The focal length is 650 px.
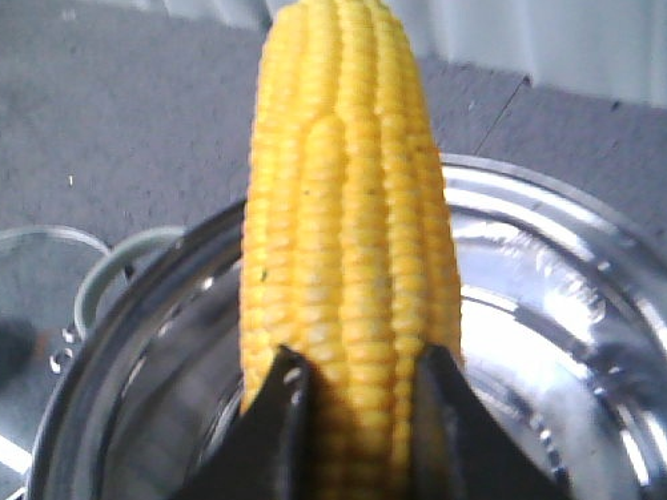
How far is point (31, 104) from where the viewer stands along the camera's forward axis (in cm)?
66.9

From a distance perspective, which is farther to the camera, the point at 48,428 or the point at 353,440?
the point at 48,428

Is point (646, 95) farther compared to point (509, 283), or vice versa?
point (646, 95)

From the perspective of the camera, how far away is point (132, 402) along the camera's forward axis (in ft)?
0.87

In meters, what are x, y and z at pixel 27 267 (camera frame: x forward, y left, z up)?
(0.510, 0.235, -0.013)

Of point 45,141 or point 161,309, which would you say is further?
point 45,141

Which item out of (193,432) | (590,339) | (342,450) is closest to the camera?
(342,450)

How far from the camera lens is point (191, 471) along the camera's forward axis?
11.31 inches

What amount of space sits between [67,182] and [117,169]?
0.05 meters

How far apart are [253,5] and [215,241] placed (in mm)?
420

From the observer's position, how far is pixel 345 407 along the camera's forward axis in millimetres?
97

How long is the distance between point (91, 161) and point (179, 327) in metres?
0.35

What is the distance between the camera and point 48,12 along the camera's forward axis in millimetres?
810

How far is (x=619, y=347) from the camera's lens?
9.08 inches

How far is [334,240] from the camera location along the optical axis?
10.6 cm

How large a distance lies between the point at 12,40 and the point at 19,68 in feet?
0.26

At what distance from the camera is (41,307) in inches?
18.92

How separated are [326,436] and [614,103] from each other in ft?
1.46

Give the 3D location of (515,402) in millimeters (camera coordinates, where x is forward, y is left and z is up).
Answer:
(271, -75, -63)

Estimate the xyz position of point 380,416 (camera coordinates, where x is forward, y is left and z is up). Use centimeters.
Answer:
(9.7, -0.7, -2.4)

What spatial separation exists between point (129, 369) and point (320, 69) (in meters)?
0.18

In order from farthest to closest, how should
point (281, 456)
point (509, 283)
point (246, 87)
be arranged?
1. point (246, 87)
2. point (509, 283)
3. point (281, 456)

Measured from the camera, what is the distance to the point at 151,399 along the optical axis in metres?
0.27
